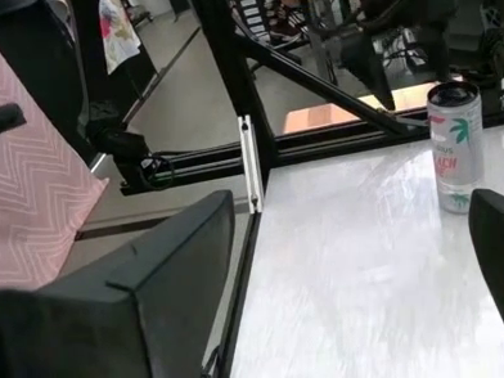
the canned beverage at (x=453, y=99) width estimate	55 millimetres
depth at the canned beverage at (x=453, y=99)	451 millimetres
